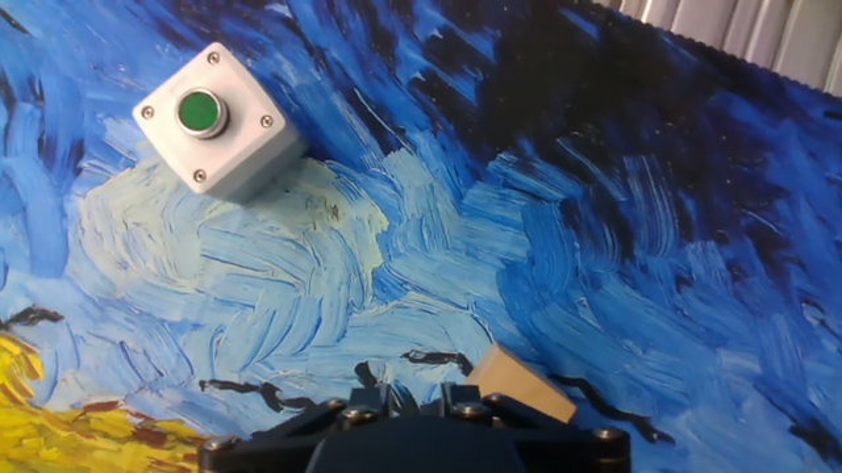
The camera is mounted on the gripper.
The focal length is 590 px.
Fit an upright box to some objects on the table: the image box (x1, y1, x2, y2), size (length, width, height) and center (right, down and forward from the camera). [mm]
1. white box with green button: [133, 43, 307, 202], [75, 73, 84], [-126, -69, 395] mm

